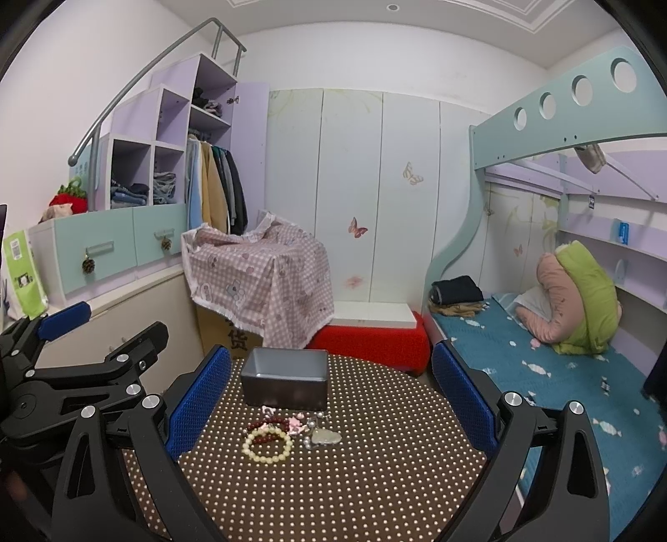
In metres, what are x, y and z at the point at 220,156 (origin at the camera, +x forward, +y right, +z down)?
(1.316, -0.641, -0.722)

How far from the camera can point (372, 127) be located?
4.867 ft

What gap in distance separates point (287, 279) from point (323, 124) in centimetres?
113.2

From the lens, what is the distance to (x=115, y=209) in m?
0.683

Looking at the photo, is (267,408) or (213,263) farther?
(213,263)

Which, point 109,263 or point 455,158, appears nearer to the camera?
point 109,263

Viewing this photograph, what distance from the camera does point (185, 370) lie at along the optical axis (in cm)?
103.8

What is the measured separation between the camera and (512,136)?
897 millimetres

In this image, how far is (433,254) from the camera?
5.440ft

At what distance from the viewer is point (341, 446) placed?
0.321 meters

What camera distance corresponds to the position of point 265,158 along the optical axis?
1.599 m

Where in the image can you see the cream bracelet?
(267,446)

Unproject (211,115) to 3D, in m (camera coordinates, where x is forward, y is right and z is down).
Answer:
(1.208, -0.703, -0.976)

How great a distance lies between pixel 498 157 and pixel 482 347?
1021 mm

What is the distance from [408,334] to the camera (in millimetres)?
1436

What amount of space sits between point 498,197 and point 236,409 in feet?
6.311

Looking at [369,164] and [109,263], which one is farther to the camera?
[369,164]

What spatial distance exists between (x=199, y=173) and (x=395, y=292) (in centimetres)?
143.9
